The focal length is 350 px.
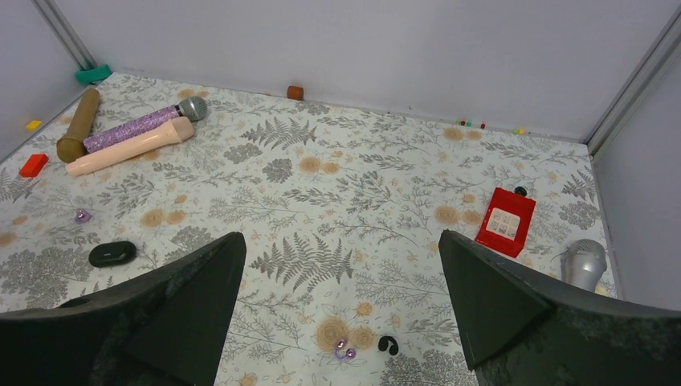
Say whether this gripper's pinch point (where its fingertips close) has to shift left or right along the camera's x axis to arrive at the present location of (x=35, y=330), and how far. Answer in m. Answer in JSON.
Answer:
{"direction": "left", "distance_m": 0.044}

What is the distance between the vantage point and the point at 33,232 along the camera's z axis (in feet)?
1.90

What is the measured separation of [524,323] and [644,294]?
1.770 ft

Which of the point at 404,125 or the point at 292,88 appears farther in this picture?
the point at 292,88

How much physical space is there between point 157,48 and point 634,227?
0.99m

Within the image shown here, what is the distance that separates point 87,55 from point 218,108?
0.41m

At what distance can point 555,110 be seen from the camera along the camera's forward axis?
0.66 m

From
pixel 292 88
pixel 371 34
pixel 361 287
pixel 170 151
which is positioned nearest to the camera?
pixel 361 287

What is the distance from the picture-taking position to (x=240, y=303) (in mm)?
492

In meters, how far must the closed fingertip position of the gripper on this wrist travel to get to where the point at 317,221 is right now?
0.43

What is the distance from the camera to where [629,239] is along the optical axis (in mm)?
522

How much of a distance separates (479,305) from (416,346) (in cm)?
38.2

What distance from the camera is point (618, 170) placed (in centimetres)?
58.5

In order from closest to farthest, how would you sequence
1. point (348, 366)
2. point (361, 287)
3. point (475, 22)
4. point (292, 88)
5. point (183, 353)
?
point (183, 353)
point (348, 366)
point (361, 287)
point (475, 22)
point (292, 88)

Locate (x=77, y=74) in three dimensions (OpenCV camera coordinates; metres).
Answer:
(-0.675, -0.310, 0.870)

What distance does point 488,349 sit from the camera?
101 millimetres

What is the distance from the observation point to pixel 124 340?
69mm

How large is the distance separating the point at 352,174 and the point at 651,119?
476 millimetres

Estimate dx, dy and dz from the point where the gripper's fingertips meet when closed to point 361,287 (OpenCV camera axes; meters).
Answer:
(0.027, 0.112, 0.353)

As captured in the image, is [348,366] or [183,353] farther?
[348,366]

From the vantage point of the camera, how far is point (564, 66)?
59.0cm

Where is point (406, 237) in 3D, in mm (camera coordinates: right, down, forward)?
(100, 64, 551)

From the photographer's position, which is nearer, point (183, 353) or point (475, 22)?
point (183, 353)

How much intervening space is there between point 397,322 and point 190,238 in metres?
0.35

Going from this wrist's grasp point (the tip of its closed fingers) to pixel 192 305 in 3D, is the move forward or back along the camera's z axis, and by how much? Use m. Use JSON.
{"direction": "back", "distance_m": 0.050}

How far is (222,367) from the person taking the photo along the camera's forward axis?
1.446 feet

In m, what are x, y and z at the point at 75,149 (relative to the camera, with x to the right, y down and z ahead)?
(-0.509, -0.089, 0.653)
